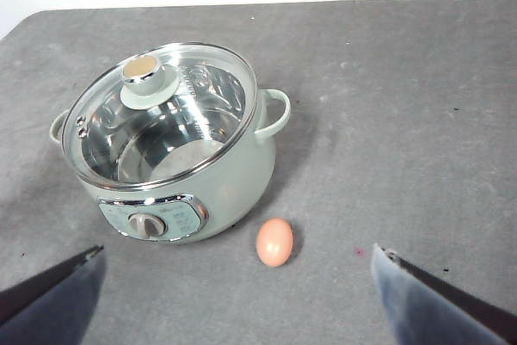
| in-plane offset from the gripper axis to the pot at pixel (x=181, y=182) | 6.7 centimeters to the left; 7.1 centimeters down. |
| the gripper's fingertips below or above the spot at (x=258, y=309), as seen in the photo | Above. |
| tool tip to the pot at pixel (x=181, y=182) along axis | 24.8 centimeters. |
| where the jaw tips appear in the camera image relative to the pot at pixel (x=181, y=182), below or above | Below. |
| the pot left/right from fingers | 6.7 centimeters to the left. |
